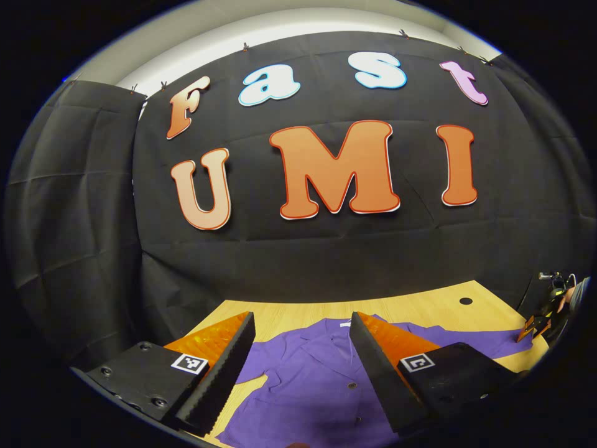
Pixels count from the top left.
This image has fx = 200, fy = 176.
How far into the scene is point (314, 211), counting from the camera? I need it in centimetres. 64 centimetres
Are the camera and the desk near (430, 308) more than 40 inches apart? No
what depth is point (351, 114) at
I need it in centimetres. 53 centimetres
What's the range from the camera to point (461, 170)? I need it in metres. 0.47 metres
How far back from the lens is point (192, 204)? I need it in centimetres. 75 centimetres
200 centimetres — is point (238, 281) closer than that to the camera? Yes
